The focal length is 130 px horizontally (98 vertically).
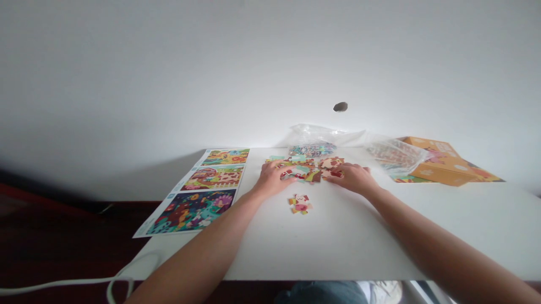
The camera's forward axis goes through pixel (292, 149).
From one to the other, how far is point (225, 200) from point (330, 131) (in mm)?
428

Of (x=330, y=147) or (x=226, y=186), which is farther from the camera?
(x=330, y=147)

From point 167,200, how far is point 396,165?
2.070ft

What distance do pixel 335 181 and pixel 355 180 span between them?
0.06 metres

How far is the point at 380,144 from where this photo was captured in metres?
0.42

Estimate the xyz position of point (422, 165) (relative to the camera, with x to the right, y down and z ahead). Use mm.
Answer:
(355, 58, 361)

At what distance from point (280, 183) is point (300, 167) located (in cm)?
10.4

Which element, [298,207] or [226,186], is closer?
[298,207]

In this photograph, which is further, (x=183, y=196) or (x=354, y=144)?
(x=354, y=144)

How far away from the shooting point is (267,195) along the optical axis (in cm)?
30.6

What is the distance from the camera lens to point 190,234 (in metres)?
0.26

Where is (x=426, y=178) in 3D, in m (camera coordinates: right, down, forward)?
(0.378, 0.107, 0.373)

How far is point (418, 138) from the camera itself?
1.572 feet

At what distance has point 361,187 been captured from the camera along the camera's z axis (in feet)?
0.95

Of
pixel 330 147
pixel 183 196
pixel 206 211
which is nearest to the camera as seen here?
pixel 206 211

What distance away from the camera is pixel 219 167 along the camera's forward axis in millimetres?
442

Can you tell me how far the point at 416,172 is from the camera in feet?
1.24

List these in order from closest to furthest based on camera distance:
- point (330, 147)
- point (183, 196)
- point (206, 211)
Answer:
1. point (206, 211)
2. point (183, 196)
3. point (330, 147)

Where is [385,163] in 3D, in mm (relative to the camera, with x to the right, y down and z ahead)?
(287, 53, 407)

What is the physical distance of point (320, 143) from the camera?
515 mm

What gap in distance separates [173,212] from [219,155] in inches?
10.31

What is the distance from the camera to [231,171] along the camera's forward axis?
0.42m

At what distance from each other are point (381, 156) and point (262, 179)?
0.36 m
